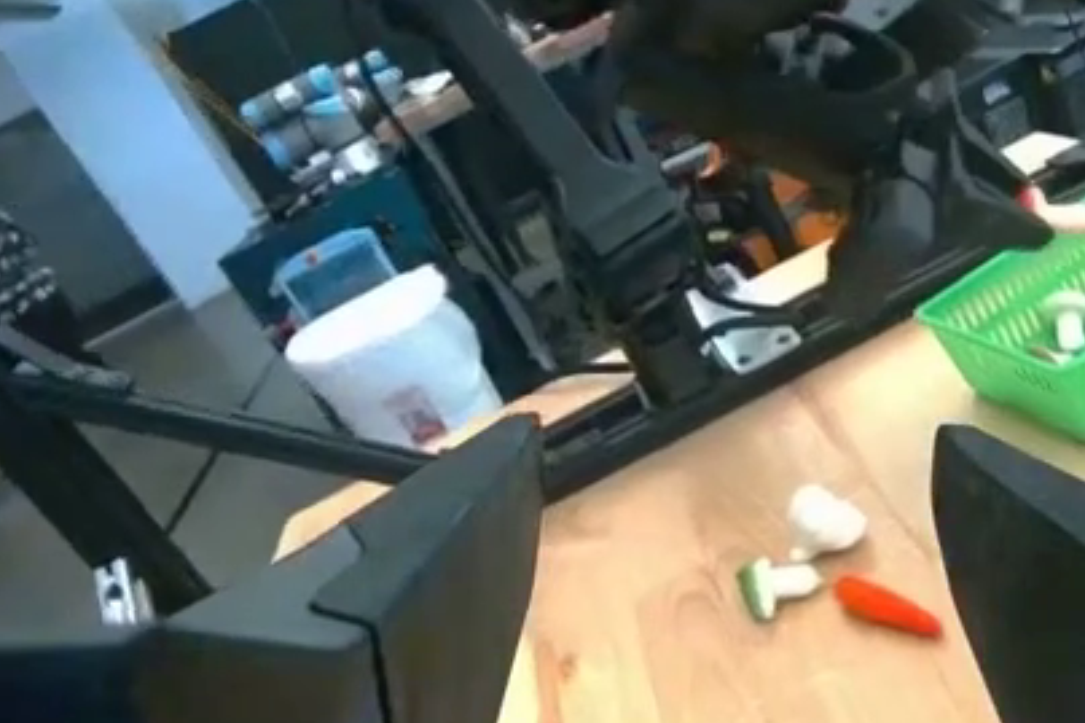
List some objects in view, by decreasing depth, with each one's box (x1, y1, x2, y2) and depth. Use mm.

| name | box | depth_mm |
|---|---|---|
| white plastic bucket | [285, 266, 502, 446] | 2248 |
| white toy mushroom | [787, 484, 867, 562] | 420 |
| white toy mushroom | [736, 556, 822, 624] | 408 |
| orange toy carrot | [833, 575, 943, 640] | 381 |

